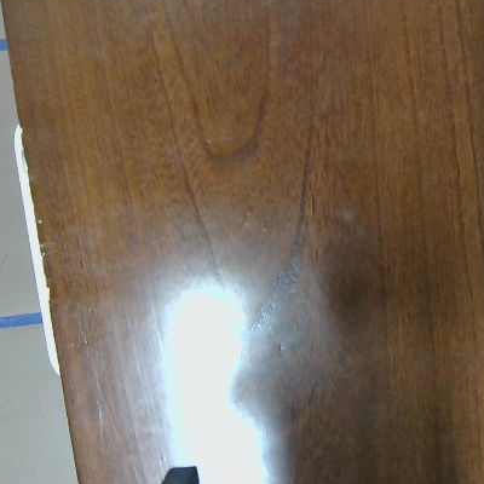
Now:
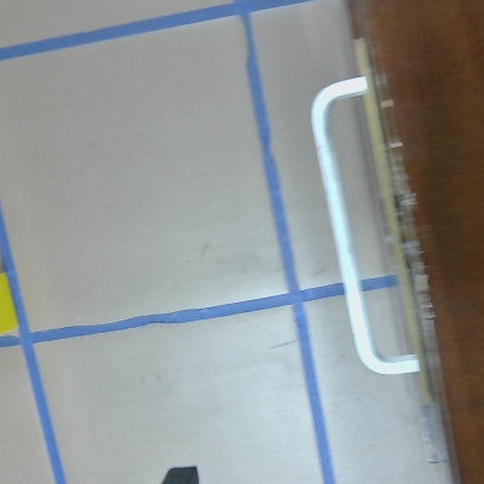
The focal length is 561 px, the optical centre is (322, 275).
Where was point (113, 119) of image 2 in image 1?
out of view
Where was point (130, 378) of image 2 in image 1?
out of view
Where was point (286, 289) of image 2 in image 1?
hidden
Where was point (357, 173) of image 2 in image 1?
hidden
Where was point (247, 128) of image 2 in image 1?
hidden
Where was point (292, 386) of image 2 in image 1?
hidden
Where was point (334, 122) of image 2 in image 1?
hidden
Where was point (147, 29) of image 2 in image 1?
out of view
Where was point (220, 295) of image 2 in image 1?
[16, 306]
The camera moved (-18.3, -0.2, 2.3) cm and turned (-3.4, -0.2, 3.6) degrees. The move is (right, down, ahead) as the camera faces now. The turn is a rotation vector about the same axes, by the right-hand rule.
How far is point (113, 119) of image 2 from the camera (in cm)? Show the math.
In image 1: out of view, so can't triangulate
Estimated depth ≈ 46.5 cm
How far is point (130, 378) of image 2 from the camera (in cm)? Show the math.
In image 1: out of view, so can't triangulate
Estimated depth ≈ 49.2 cm
